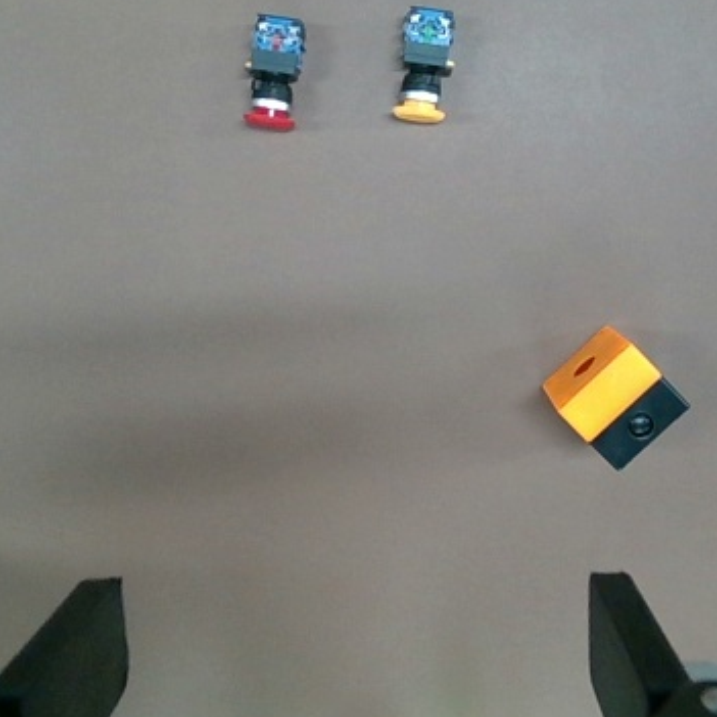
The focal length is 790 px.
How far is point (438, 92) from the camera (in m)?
0.581
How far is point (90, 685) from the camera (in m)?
0.135
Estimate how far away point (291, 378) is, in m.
0.639
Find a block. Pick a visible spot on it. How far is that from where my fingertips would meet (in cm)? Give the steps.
Where the fingertips would meet: pixel (357, 589), depth ≈ 16.4 cm
Block: pixel (615, 399), depth ≈ 56.3 cm
Forward = object depth − fingertip depth = 56.3 − 16.4 = 39.9 cm
Right of the fingertips ≈ 15.8 cm
Down from the fingertips ≈ 1.0 cm
Straight-line distance = √(forward² + right² + down²) = √(39.9² + 15.8² + 1.0²) = 42.9 cm
